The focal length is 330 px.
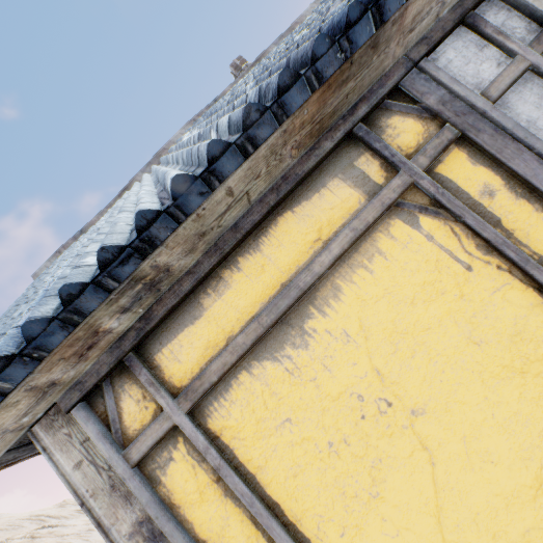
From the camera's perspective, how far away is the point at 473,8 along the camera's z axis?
191 centimetres

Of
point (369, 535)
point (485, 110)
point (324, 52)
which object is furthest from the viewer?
point (485, 110)

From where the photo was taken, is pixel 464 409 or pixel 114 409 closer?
pixel 464 409

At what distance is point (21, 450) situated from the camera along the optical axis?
1949mm

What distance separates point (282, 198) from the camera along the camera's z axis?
72.8 inches

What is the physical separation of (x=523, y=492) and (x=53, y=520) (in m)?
103

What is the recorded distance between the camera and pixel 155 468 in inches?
67.0

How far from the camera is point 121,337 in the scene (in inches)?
71.9

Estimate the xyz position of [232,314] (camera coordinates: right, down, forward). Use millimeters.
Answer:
(-209, 234, 1803)

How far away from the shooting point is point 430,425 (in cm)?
153

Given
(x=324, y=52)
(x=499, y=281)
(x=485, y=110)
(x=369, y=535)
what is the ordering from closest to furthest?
(x=324, y=52) < (x=369, y=535) < (x=499, y=281) < (x=485, y=110)

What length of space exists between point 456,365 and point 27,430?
2277 millimetres

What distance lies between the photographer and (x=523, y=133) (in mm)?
1712

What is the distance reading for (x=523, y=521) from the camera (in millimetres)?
1390

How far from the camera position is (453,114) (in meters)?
1.79

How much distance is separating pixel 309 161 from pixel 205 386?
1.34m

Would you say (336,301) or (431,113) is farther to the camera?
(431,113)

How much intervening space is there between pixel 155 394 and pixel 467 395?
1.57 metres

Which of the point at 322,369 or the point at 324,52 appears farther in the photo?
the point at 322,369

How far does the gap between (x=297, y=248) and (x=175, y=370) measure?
93cm

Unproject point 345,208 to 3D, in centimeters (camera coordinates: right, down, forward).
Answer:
(41, -34, 182)

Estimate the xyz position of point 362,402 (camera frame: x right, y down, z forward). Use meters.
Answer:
(0.46, 0.65, 1.60)

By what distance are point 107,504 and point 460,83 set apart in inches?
115
